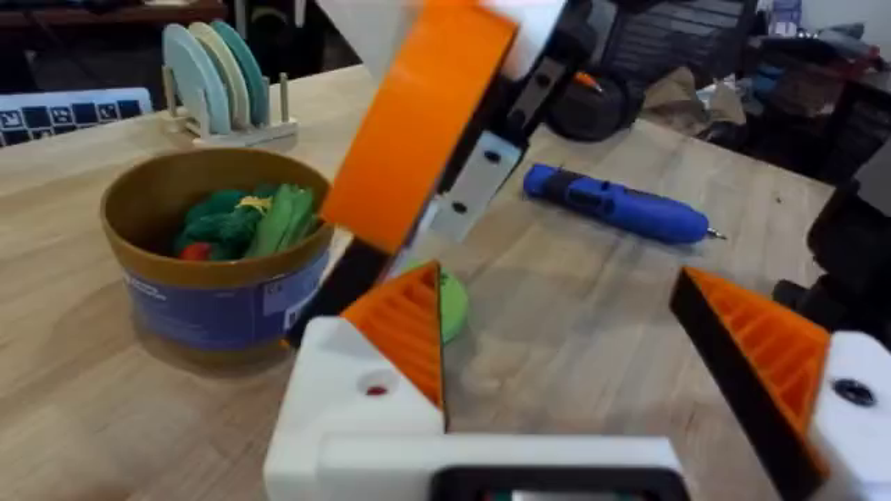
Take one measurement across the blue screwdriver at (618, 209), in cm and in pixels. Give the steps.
Actual size ≈ 4.4 cm
Edge pixels: (614, 226), (625, 187)
Size in pixels = √((625 − 614)² + (226 − 187)²) = 41 px
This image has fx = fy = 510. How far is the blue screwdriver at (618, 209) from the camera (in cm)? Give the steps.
Distance from the camera = focal length × actual size / size in pixels = 510 × 4.4 / 41 = 54.7 cm
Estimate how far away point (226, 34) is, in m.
0.538
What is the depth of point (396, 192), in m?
0.124
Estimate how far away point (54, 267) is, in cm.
38.4
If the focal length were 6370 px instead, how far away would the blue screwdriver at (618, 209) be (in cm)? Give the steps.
Distance from the camera = focal length × actual size / size in pixels = 6370 × 4.4 / 41 = 683.6 cm
